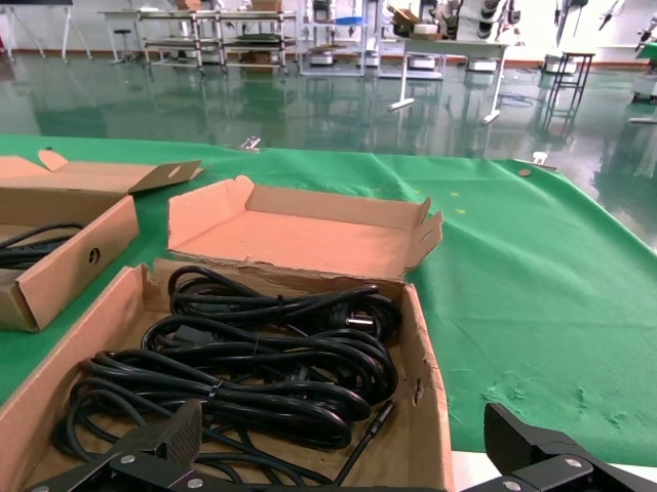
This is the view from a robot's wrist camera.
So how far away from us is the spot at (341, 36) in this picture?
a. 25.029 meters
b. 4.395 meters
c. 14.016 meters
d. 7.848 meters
b
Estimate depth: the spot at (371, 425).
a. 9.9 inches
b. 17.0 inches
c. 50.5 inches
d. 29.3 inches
a
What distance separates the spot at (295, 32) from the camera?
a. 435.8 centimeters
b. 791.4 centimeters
a
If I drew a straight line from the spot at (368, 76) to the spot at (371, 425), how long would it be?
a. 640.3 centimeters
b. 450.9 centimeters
b
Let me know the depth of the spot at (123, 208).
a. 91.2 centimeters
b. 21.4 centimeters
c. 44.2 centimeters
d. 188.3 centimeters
c
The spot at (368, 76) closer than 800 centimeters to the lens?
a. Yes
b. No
a
